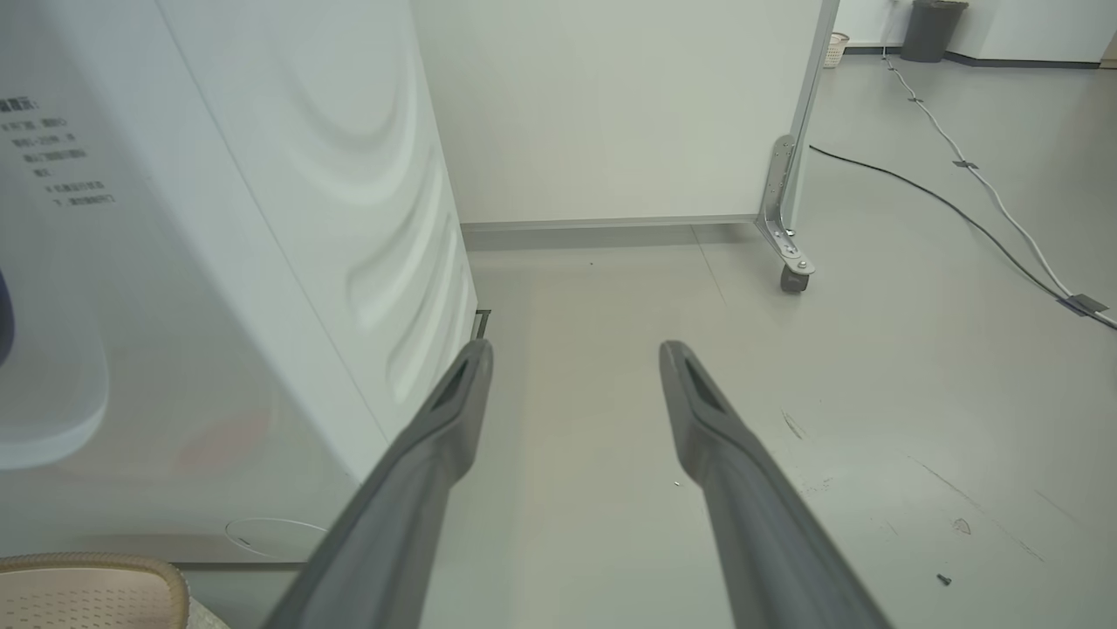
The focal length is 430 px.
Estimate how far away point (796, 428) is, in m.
0.58
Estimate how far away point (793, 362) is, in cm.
67.3
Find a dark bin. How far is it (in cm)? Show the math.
Location: (928, 40)
Endpoints: (909, 24), (952, 35)
Span in the image = √((952 − 909)² + (35 − 24)²) = 44 px
True span ≈ 24.3 cm
Depth = focal length × true span ÷ span in the image = 430 × 24.3 ÷ 44 = 237.5 cm
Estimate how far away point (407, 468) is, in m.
0.07
